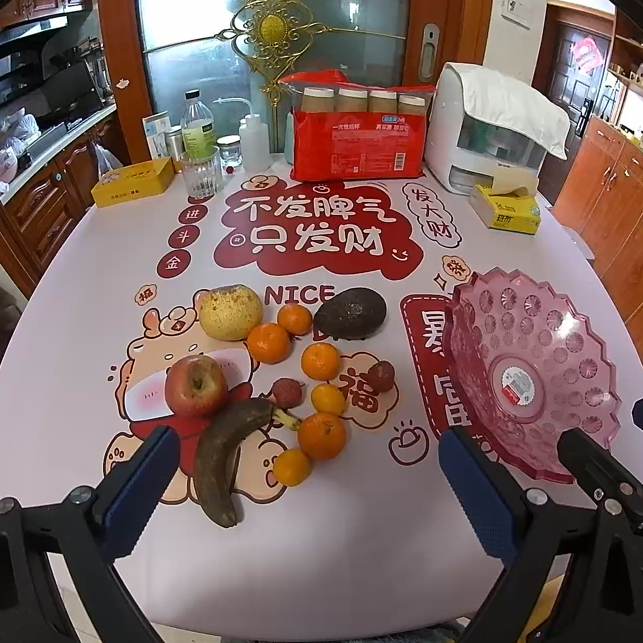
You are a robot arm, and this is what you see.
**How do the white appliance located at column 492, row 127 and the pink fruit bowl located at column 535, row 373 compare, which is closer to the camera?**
The pink fruit bowl, it seems.

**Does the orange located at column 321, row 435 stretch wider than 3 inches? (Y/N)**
N

